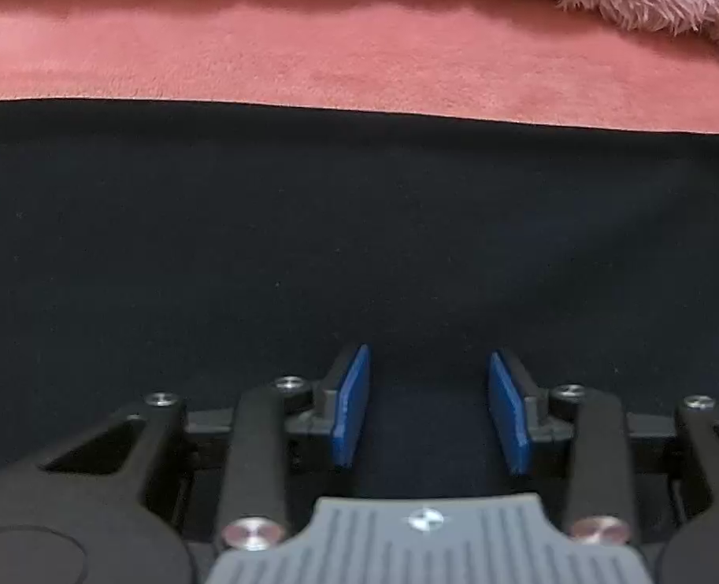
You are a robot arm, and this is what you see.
The distance from the camera to the black pants at (279, 246) is sixteen centimetres.
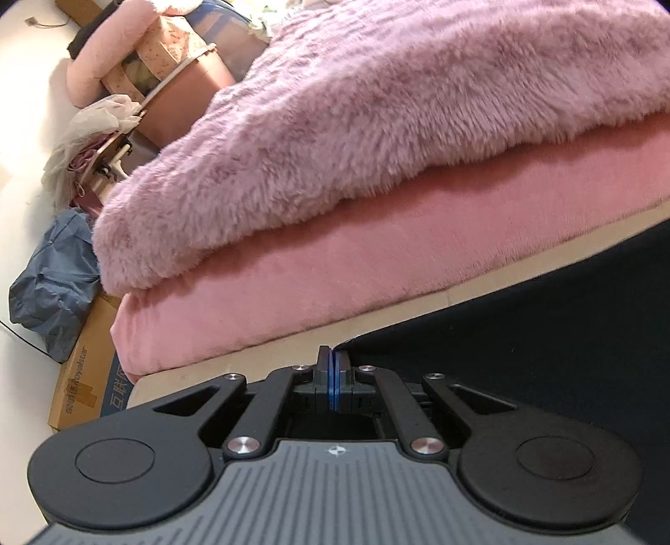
The distance from the camera to the cardboard box at (80, 377) is sixty-seven centimetres.
